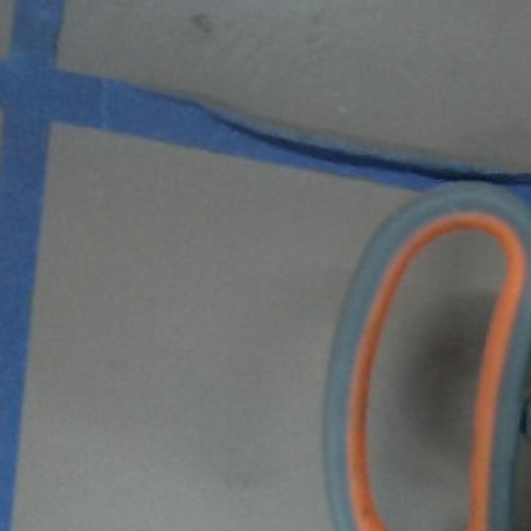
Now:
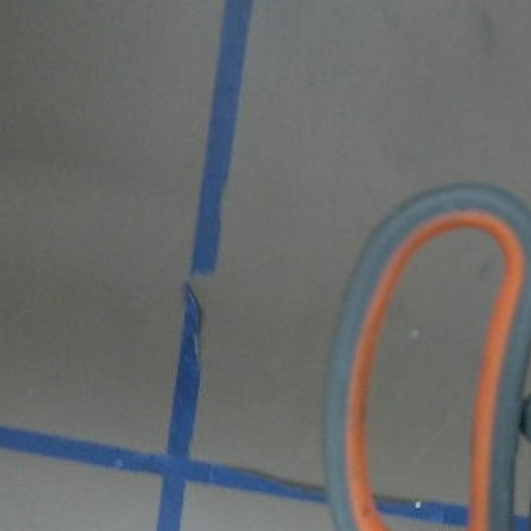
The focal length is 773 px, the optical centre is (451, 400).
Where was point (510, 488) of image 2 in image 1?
moved
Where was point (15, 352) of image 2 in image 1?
out of view
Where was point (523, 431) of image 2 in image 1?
moved
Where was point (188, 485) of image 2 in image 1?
[60, 136]
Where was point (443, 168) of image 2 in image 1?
out of view
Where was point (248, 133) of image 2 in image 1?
out of view
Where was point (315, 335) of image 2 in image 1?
out of view
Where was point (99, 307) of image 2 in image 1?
out of view
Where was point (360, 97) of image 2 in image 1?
out of view
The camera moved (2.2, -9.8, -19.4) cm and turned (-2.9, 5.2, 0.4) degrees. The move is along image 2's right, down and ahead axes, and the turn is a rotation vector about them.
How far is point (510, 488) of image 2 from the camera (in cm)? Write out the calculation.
Same point in image 1: it moved, so can't triangulate
Depth by eye ≈ 14.4 cm
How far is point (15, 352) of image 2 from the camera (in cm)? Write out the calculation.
Same point in image 1: out of view, so can't triangulate
Depth by eye ≈ 32.2 cm
